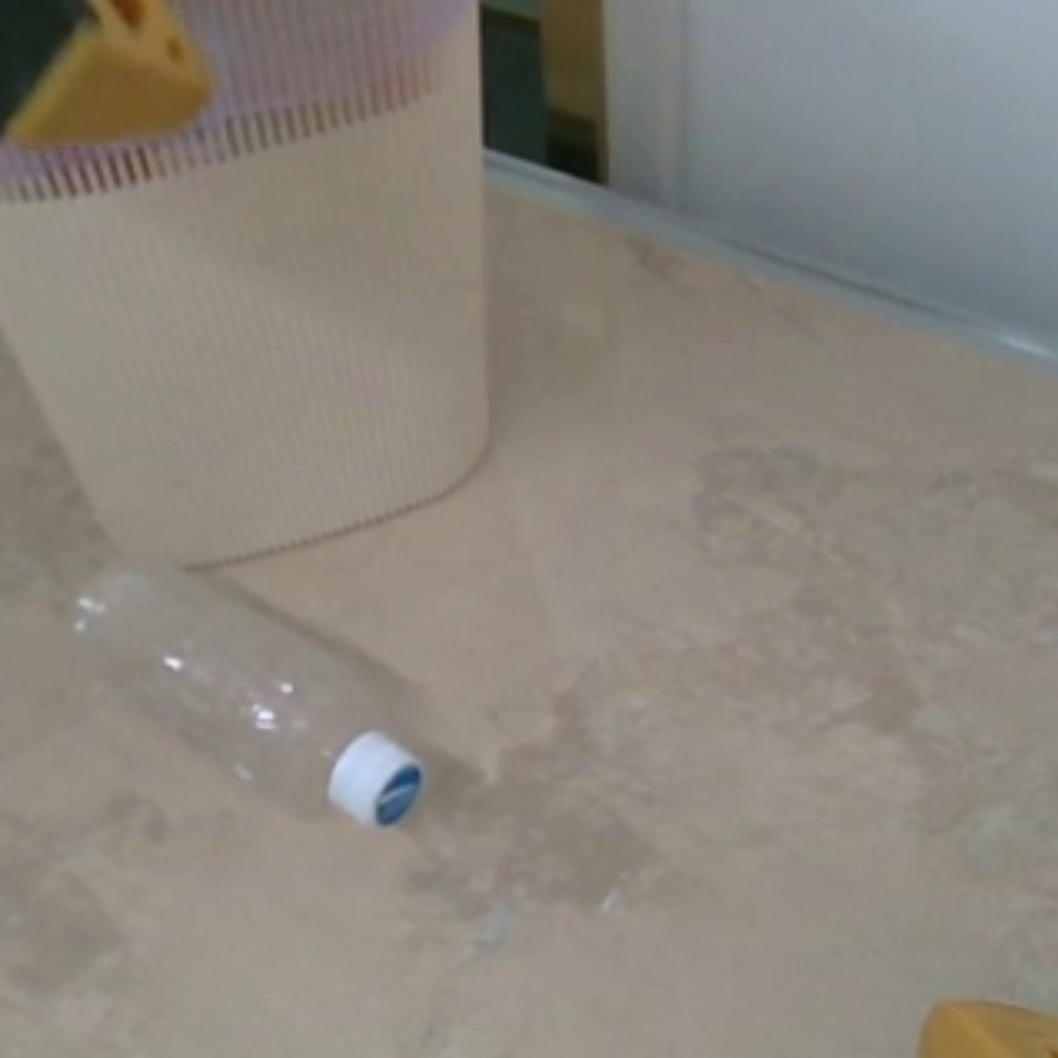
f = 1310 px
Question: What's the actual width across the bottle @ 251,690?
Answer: ~6.0 centimetres

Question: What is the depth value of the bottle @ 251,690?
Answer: ~50.2 centimetres

